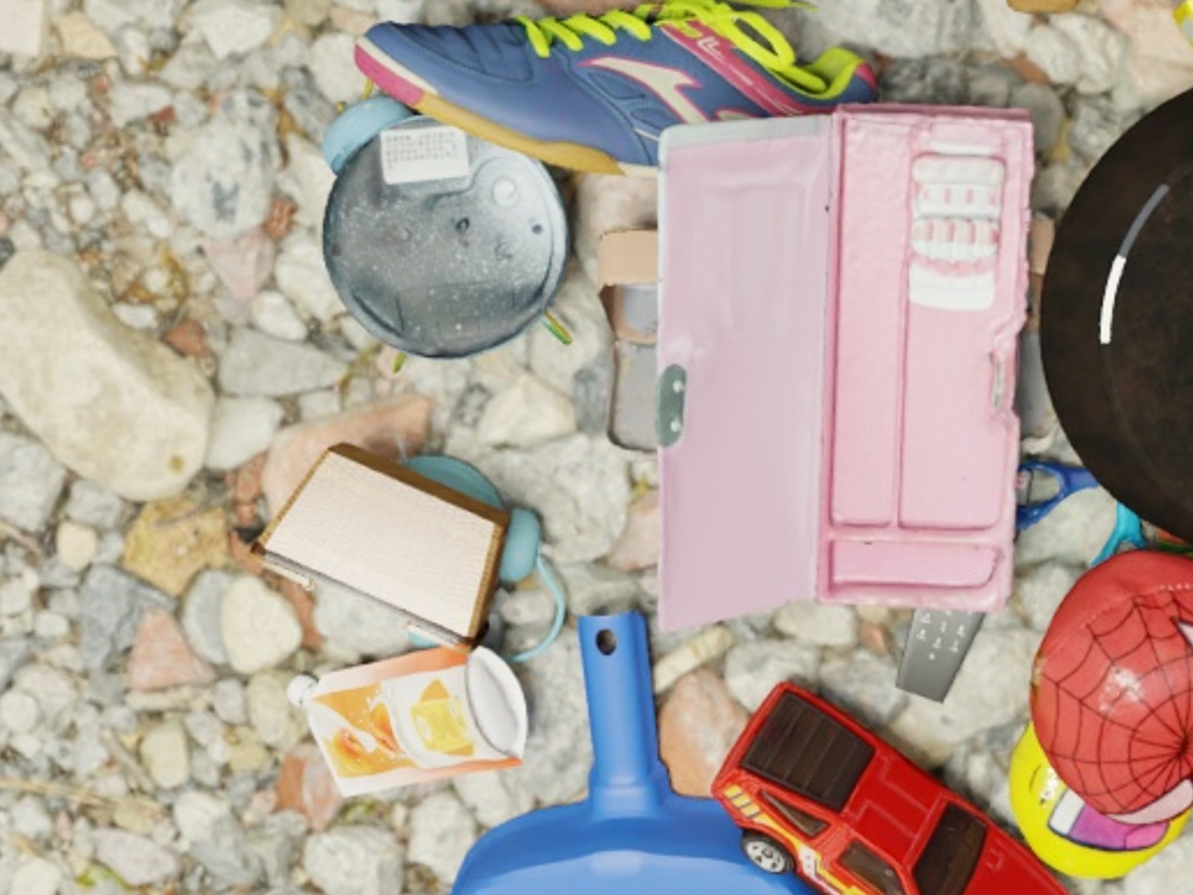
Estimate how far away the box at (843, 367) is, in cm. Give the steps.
Edge pixels: (843, 107), (843, 604)
True span ≈ 22.1 cm
Span in the image = 604 - 107 = 497 px
Focal length ≈ 2120 px
Depth = focal length * true span / span in the image = 2120 * 22.1 / 497 = 94.3 cm
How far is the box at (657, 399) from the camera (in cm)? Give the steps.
Edge pixels: (609, 341), (1035, 335)
True span ≈ 20.0 cm
Span in the image = sqrt((1035 - 609)^2 + (341 - 335)^2) = 426 px
Depth = focal length * true span / span in the image = 2120 * 20.0 / 426 = 99.5 cm
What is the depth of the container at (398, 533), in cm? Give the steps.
Edge pixels: (287, 499), (496, 586)
True span ≈ 10.6 cm
Span in the image = sqrt((496 - 287)^2 + (586 - 499)^2) = 226 px
Depth = focal length * true span / span in the image = 2120 * 10.6 / 226 = 99.4 cm
